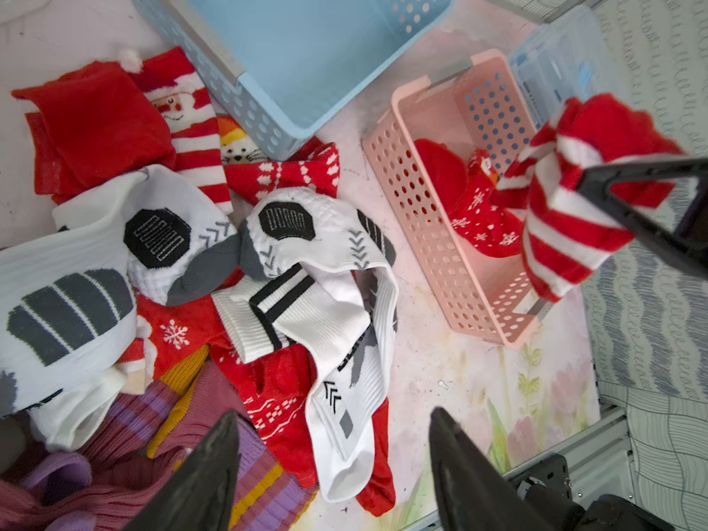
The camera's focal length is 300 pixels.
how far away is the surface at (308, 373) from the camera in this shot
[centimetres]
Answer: About 27.8 centimeters
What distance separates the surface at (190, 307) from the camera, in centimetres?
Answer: About 24.8 centimeters
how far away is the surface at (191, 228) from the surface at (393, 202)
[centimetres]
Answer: About 23.2 centimeters
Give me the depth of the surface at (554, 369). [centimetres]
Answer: About 51.5 centimeters
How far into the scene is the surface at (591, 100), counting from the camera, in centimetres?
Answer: About 18.3 centimeters
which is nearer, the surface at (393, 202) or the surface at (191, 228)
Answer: The surface at (191, 228)
